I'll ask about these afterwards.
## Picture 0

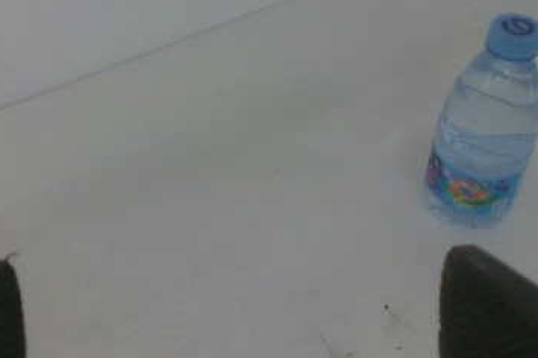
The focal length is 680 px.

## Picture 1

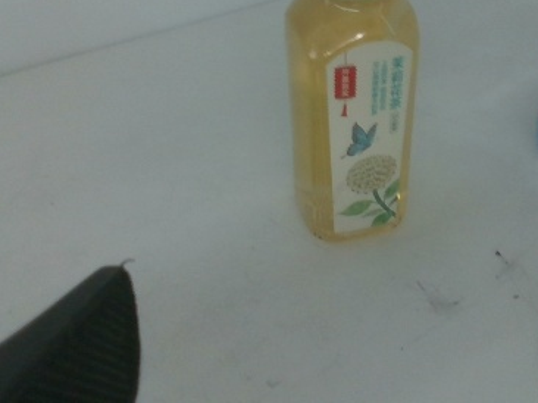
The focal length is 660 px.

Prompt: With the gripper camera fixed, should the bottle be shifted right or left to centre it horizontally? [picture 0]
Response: Left.

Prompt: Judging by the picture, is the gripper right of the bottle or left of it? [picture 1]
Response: Left.

